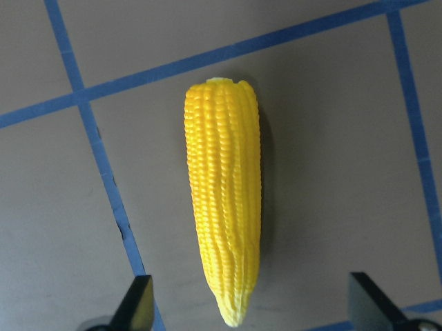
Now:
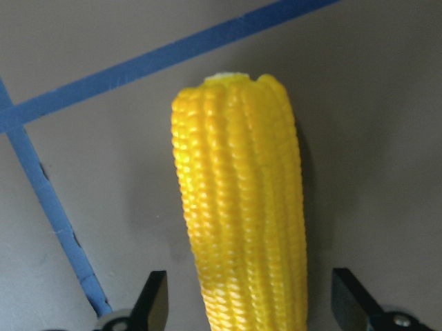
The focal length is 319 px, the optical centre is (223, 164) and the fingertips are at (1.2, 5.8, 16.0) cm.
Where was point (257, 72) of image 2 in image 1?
[239, 79]
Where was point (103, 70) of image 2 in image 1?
[144, 71]
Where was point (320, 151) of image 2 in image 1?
[278, 135]
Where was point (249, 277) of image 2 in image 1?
[222, 197]
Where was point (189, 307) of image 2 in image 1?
[186, 236]
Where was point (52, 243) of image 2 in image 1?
[98, 182]
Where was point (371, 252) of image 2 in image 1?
[310, 206]
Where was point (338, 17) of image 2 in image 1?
[293, 49]
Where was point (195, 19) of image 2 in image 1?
[204, 44]
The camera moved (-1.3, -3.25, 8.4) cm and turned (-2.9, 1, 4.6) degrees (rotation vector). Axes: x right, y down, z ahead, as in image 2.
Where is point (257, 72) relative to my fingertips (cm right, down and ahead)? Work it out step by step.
In image 1: (239, 79)
Lens distortion: small
With the camera's turn undone = (239, 79) rotated by (2.9, -1, -4.6) degrees = (226, 61)
Parallax in x = 226 - 257 = -31 px
Pixels from centre = 226 - 223 = 3 px
Depth = (focal length * move right - pixels from centre * move ahead) / parallax = (319 * (-1.3) - 3 * 8.4) / (-31) = (-414.7 - 25.2) / (-31) = -439.9 / (-31) = 14.2 cm
Right of the camera = (x - centre x) * depth / focal length = (257 - 223) * 14.2 / 319 = 1.5 cm
Down from the camera = (y - centre y) * depth / focal length = (72 - 164) * 14.2 / 319 = -4.1 cm
Offset = (right, down, depth) - fingertips = (1.5, -4.1, 14.2) - (1.2, 5.8, 16.0) = (0.3, -9.9, -1.8) cm
Is that point where the fingertips would close? no
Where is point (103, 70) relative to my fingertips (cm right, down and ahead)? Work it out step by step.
In image 1: (144, 71)
Lens distortion: small
With the camera's turn undone = (144, 71) rotated by (2.9, -1, -4.6) degrees = (129, 60)
Parallax in x = 129 - 103 = 26 px
Pixels from centre = 129 - 223 = -94 px
Depth = (focal length * move right - pixels from centre * move ahead) / parallax = (319 * (-1.3) - (-94) * 8.4) / 26 = (-414.7 - (-789.6)) / 26 = 374.9 / 26 = 14.4 cm
Right of the camera = (x - centre x) * depth / focal length = (103 - 223) * 14.4 / 319 = -5.4 cm
Down from the camera = (y - centre y) * depth / focal length = (70 - 164) * 14.4 / 319 = -4.2 cm
Offset = (right, down, depth) - fingertips = (-5.4, -4.2, 14.4) - (1.2, 5.8, 16.0) = (-6.6, -10.0, -1.6) cm
Is that point where the fingertips would close? no
